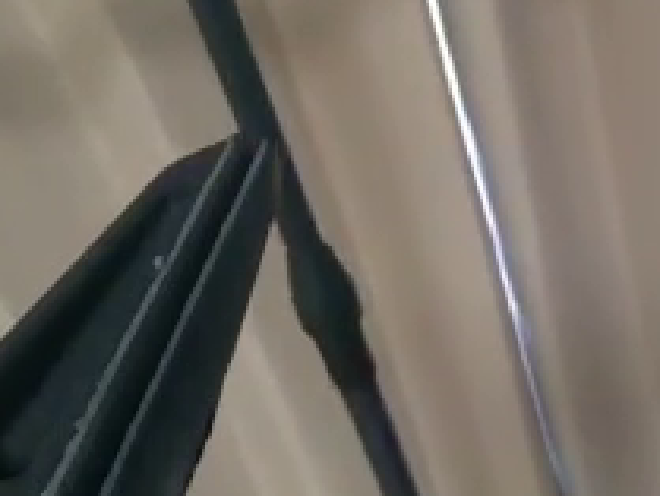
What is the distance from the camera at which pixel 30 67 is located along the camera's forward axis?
668 mm

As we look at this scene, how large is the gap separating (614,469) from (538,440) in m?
0.12

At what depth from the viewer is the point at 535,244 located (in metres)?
0.79

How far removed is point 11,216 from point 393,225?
25.3 cm

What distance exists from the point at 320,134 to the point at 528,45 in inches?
6.12

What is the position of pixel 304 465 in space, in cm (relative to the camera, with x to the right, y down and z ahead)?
(-1.7, 18.7, 91.8)

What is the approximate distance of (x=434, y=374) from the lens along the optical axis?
86.3cm

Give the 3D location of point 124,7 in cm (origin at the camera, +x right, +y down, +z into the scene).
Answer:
(-11.8, -14.5, 65.5)

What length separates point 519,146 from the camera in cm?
73.5

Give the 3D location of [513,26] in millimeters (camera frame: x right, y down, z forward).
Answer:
(123, -150, 685)

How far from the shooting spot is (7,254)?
0.77 metres

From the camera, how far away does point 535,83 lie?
2.351ft

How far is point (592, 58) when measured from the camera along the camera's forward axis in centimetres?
71.4

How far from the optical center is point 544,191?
2.525ft

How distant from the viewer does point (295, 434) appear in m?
0.89

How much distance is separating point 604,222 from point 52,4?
422 millimetres
